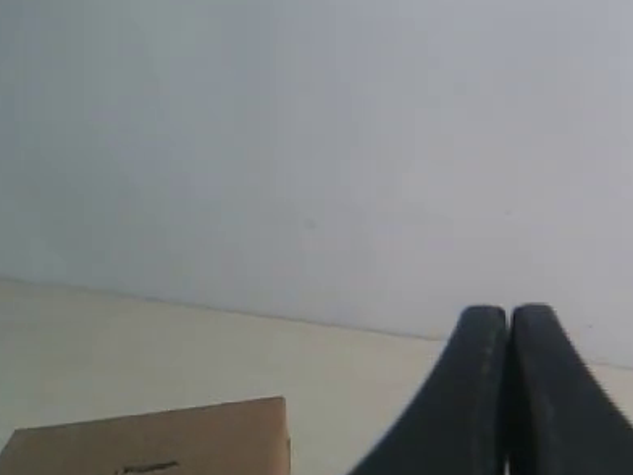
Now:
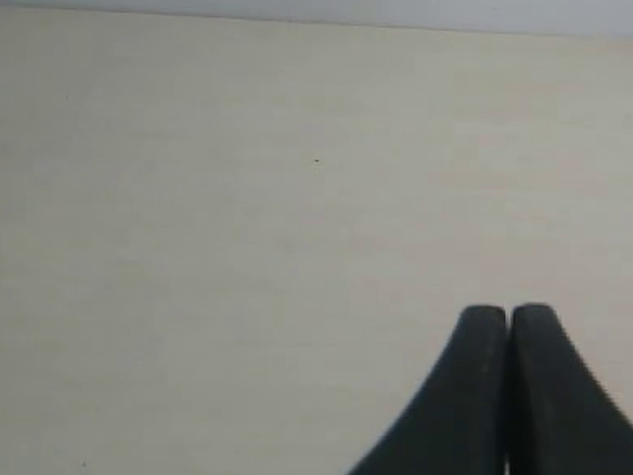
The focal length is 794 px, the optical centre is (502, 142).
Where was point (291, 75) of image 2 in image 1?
hidden
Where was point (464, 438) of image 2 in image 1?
on the gripper
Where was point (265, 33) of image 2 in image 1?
hidden
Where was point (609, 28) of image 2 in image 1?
out of view
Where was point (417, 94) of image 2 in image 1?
hidden
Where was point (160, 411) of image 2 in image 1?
out of view
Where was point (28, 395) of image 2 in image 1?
out of view
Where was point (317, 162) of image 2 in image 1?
out of view
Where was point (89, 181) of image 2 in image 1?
out of view
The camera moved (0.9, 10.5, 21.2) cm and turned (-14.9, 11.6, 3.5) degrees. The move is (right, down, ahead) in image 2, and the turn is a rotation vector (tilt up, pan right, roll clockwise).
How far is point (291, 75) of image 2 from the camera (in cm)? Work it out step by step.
Same point in image 1: hidden, so can't triangulate
Estimated depth: about 59.5 cm
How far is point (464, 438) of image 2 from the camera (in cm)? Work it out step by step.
Same point in image 1: it moves with the camera, so can't triangulate
Estimated depth: about 7.9 cm
